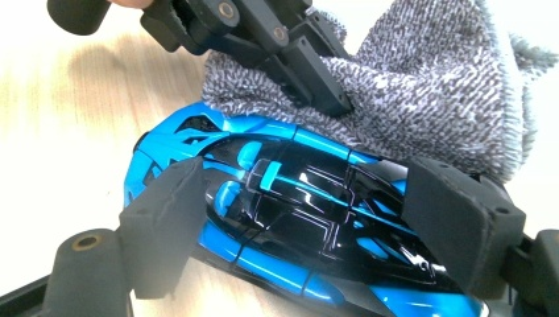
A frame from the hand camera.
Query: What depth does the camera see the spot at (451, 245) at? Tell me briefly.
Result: Its depth is about 6.9 cm.
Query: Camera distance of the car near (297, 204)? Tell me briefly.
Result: Roughly 8.9 cm.
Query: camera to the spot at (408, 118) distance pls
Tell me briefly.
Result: Its depth is about 10.9 cm.
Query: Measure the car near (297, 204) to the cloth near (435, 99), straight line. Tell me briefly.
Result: Close to 6.6 cm.
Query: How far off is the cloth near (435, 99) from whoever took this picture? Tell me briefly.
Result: 10.5 cm, roughly.
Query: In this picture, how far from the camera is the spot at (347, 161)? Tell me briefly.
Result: Its depth is about 10.0 cm.
